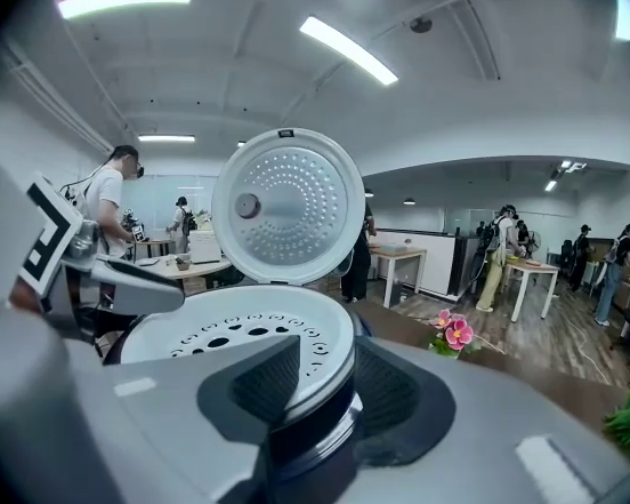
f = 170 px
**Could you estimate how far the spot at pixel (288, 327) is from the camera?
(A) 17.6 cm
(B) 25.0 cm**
(A)

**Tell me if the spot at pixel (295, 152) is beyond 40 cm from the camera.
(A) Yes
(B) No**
(B)

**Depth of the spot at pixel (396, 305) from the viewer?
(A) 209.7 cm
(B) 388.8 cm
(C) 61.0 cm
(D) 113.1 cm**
(A)

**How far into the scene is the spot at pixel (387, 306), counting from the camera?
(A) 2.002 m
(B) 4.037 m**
(A)

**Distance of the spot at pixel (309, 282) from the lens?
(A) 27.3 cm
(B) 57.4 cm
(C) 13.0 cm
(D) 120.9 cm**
(A)

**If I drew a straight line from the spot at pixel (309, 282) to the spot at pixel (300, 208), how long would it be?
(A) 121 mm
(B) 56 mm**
(A)

